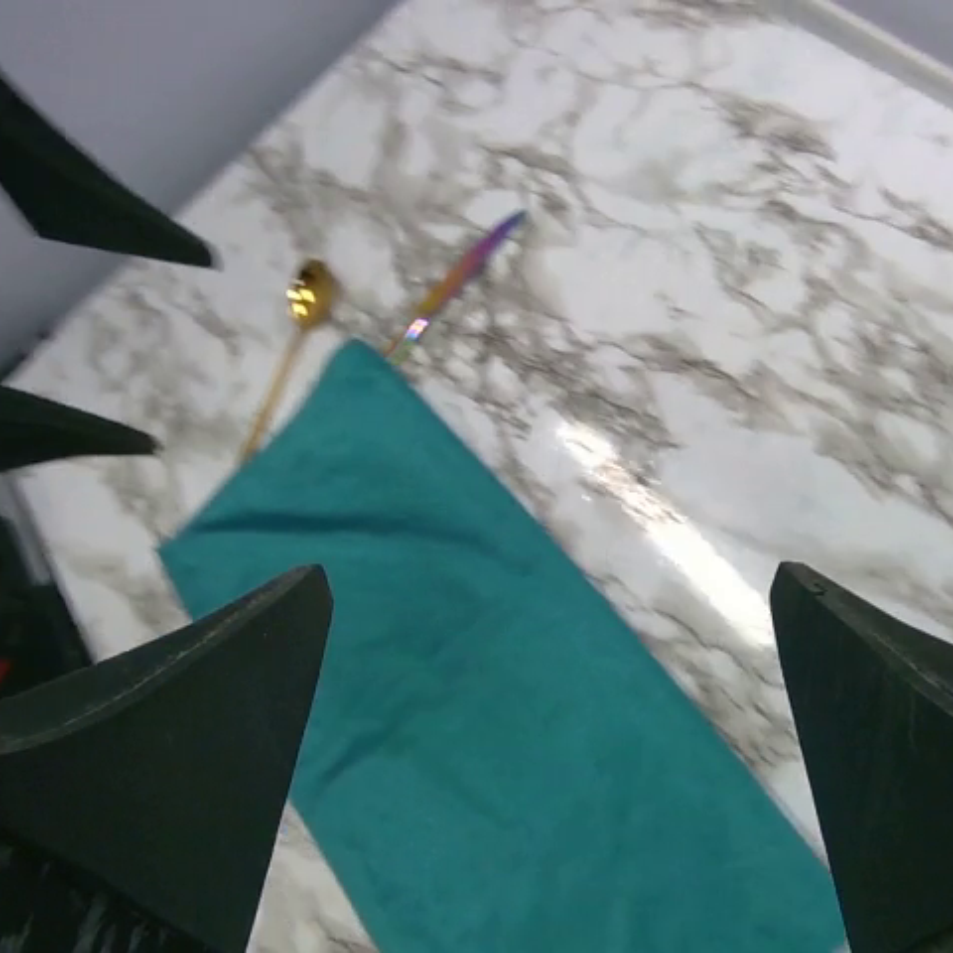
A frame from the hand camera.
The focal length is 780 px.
[request] In this wrist-cam shot, is the cloth located at (x=509, y=789) on the left or the right side of the fingers?
[reply] Left.
[request] How far should I advance the hand so its fingertips are level with the cloth located at (x=509, y=789)?
[reply] 0.074 meters.
